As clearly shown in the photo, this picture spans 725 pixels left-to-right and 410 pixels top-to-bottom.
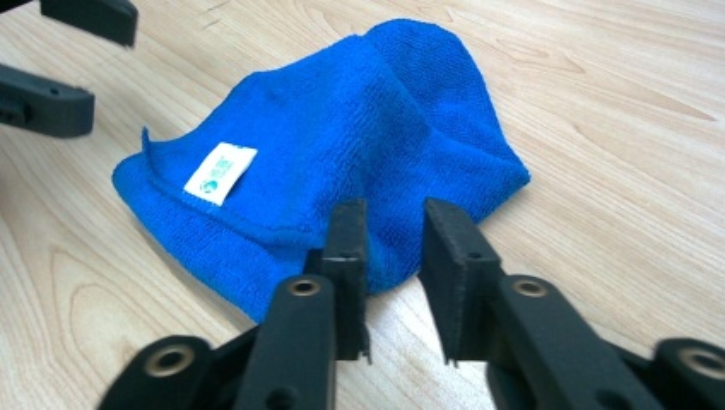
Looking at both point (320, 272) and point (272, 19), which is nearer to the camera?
point (320, 272)

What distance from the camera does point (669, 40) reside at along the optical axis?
0.247 m

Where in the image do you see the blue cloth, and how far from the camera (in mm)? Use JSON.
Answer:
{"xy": [342, 161], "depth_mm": 142}

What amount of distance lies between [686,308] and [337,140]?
15.4 centimetres

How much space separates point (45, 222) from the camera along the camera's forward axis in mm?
189

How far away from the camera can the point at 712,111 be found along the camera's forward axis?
0.207 m

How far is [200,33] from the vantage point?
0.936 feet

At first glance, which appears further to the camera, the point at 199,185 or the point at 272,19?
the point at 272,19

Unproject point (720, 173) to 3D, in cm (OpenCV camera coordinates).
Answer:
(17.8, -1.5, 18.3)

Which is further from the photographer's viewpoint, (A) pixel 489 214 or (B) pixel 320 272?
(A) pixel 489 214

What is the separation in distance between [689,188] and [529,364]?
0.609 ft

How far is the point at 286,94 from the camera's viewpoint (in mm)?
187

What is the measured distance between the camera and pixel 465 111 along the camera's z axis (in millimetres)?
197

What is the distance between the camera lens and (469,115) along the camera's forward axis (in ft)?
0.643

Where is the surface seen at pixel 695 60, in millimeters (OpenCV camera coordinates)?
(210, -91, 233)

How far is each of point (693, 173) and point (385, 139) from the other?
0.517 ft

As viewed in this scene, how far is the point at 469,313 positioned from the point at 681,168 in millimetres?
183

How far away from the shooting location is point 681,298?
0.149 meters
